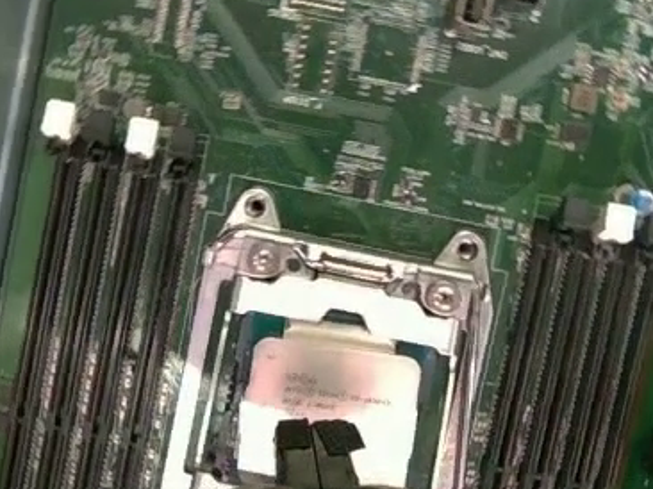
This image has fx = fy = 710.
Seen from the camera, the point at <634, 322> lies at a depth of 18.9 centimetres.
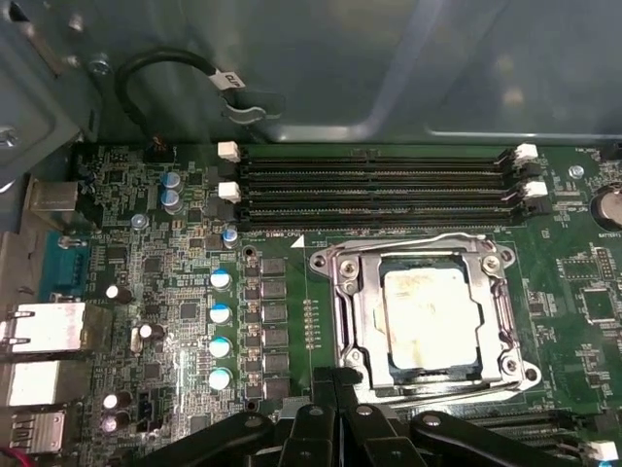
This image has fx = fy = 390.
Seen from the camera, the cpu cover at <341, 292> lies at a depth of 17.3 centimetres.
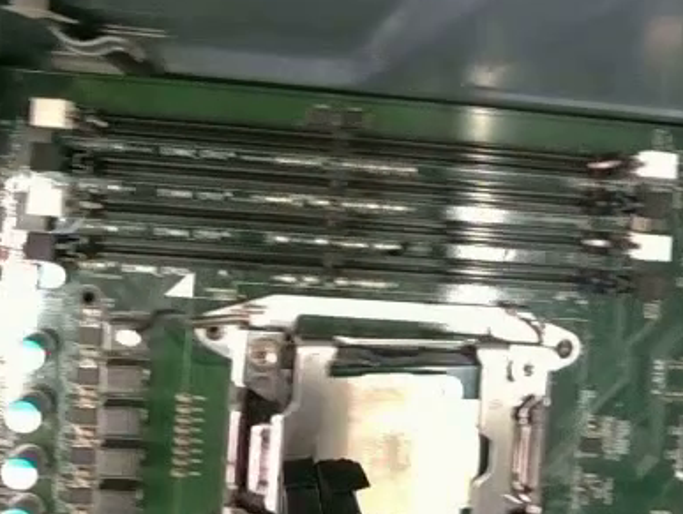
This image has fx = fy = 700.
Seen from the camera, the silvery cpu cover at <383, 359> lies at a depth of 18.1 centimetres.
